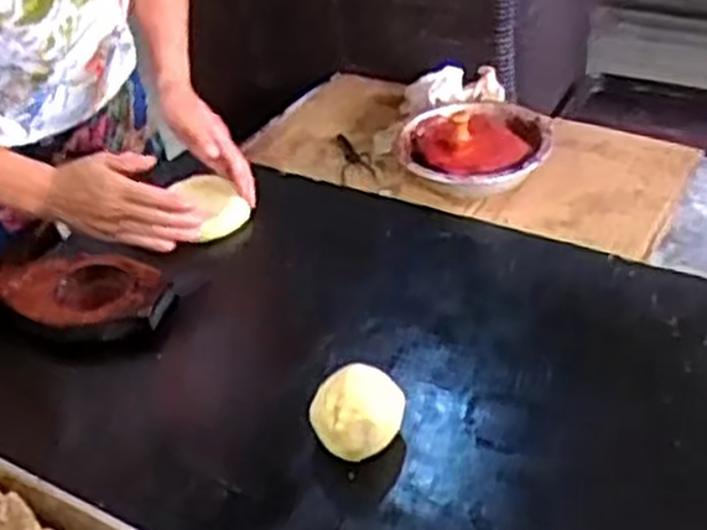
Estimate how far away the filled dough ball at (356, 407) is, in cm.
80.2
